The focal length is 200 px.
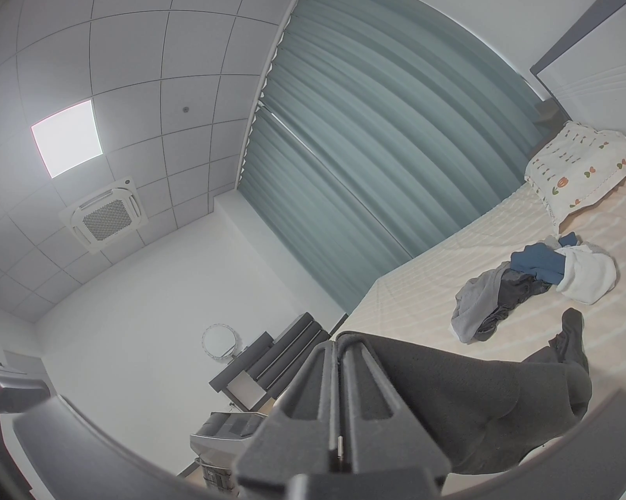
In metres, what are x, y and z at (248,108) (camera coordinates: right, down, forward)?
(-0.852, -1.764, 2.164)

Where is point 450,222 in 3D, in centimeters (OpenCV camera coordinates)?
(116.3, -22.3, 147.7)

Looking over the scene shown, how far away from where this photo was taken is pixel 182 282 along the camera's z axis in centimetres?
284.0

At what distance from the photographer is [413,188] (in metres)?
1.553

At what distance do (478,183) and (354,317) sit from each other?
1.419m

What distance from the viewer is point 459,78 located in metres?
0.879

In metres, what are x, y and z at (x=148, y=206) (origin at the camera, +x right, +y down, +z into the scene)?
(-2.191, -0.537, 2.257)

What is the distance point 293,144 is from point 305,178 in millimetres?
423

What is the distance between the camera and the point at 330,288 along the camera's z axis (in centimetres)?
315.0

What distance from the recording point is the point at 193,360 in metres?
2.466

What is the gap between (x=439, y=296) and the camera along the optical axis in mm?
809

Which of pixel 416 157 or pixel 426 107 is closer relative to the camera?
pixel 426 107

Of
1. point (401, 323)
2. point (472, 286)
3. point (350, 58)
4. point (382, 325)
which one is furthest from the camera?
point (350, 58)

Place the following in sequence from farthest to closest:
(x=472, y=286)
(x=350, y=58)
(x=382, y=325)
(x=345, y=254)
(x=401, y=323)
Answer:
(x=345, y=254), (x=350, y=58), (x=382, y=325), (x=401, y=323), (x=472, y=286)

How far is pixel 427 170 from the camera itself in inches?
55.13

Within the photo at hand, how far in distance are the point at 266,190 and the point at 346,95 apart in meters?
1.794

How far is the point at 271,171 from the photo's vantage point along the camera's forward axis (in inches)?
103.58

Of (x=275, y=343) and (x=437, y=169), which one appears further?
(x=275, y=343)

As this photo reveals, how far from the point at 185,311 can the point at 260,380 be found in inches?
57.00

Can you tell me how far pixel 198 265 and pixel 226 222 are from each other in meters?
0.848

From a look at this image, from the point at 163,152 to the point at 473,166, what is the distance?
9.798ft

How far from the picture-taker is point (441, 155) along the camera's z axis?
1.268m

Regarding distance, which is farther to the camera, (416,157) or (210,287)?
(210,287)
